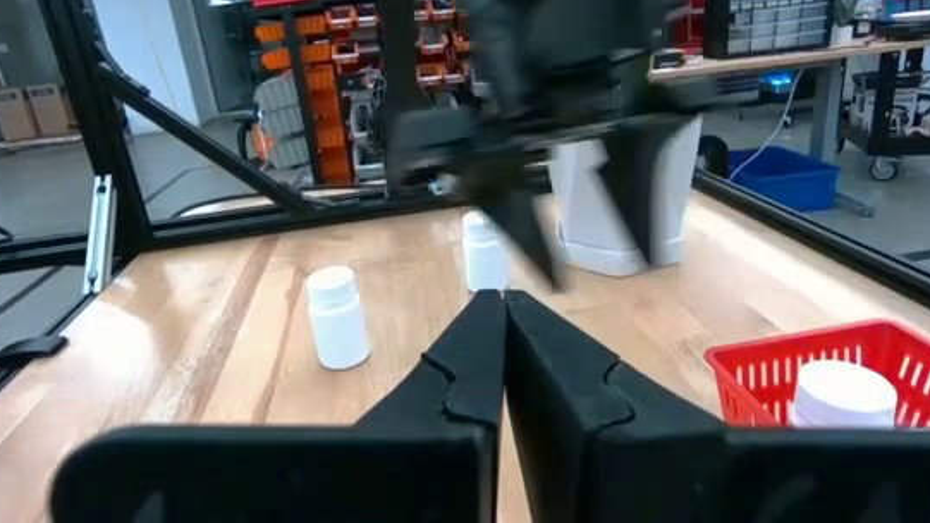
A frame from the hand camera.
Question: Pick the white cap at pixel [844, 396] as your reference: is the bottle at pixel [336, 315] to the left or to the right in the frame?
Answer: left

Question: is the bottle too wide for a gripper opening of 1.8 centimetres?
Answer: yes

Question: To get to the white cap at pixel [844, 396], which way along the depth axis does the bottle move, closer to the camera or farther from it?
Answer: closer

